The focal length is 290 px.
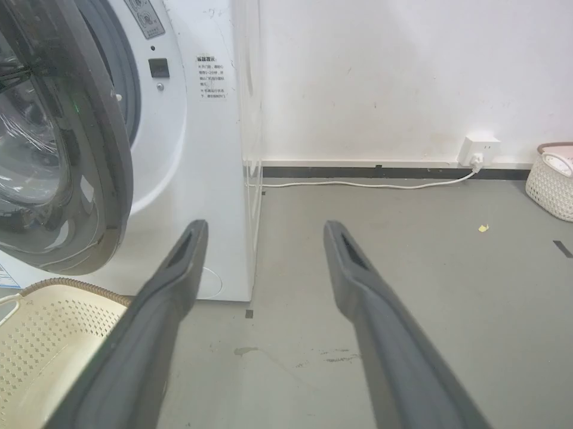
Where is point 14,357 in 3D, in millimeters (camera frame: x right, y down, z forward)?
(-471, 250, 448)

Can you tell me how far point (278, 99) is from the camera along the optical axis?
0.88 m

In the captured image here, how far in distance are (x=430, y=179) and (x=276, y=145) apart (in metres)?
0.54

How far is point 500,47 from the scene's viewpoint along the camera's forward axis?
2.648 feet

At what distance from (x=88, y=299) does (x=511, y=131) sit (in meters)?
1.23

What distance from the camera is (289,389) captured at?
1.684 feet

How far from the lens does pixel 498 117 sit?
931 millimetres

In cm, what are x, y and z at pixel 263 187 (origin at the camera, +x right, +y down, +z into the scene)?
(-7.9, -9.0, 99.3)

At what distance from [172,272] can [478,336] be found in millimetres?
704

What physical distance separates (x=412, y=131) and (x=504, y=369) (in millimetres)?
672

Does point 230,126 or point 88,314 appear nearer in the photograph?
point 230,126

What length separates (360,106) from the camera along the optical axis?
89.5cm

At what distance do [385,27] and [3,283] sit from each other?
1.12 metres

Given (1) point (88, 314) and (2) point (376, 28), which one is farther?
(2) point (376, 28)

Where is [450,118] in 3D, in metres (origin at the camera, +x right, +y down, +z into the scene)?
(0.498, -0.293, 0.930)

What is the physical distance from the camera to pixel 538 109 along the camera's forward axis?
91.6 cm

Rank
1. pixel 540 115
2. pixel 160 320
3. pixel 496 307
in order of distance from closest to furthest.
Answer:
pixel 160 320
pixel 496 307
pixel 540 115

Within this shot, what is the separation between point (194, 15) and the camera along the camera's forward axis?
0.955 ft

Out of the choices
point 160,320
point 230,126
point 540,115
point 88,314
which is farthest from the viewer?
point 540,115

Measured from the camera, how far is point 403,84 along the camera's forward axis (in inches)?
33.82

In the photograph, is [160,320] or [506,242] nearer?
[160,320]

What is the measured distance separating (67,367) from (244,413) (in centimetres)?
34.3

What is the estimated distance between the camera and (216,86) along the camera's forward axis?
335 millimetres
